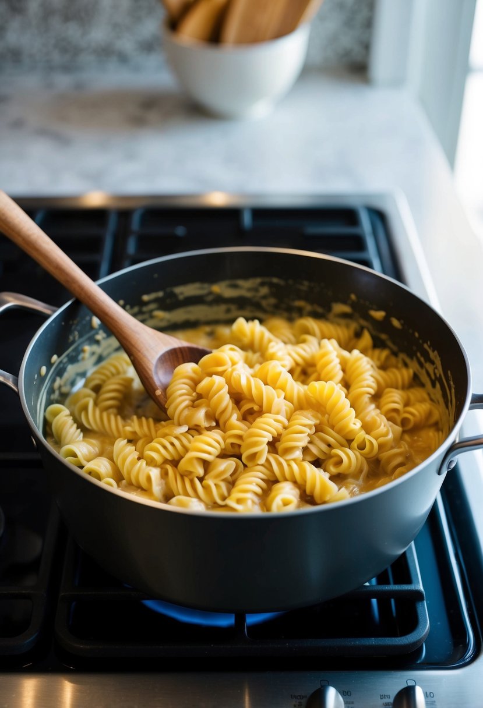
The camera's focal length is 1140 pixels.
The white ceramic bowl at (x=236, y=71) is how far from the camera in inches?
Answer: Looking through the camera, the white ceramic bowl at (x=236, y=71) is about 47.3 inches away.
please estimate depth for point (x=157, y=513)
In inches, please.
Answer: In camera coordinates, point (x=157, y=513) has a depth of 26.7 inches.
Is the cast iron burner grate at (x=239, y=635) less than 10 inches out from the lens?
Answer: No.
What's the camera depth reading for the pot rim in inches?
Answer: The range from the camera to the pot rim is 26.2 inches.
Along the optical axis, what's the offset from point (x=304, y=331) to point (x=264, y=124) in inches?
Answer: Measured from the camera, point (x=264, y=124) sits behind point (x=304, y=331) by 12.0 inches.
